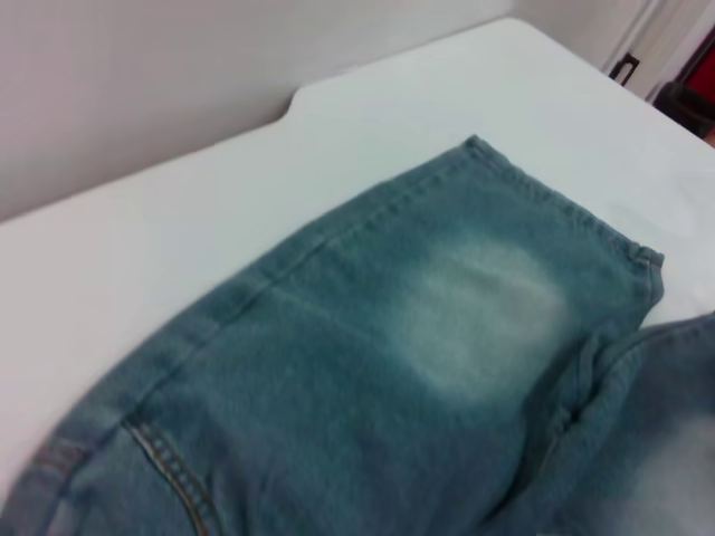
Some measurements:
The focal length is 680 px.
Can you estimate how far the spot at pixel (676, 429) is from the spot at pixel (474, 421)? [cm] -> 14.0
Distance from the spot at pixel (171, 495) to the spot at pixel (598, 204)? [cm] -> 44.7
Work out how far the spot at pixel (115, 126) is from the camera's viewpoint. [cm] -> 41.1
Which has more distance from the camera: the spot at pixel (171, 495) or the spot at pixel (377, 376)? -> spot at pixel (377, 376)
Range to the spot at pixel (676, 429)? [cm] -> 42.2
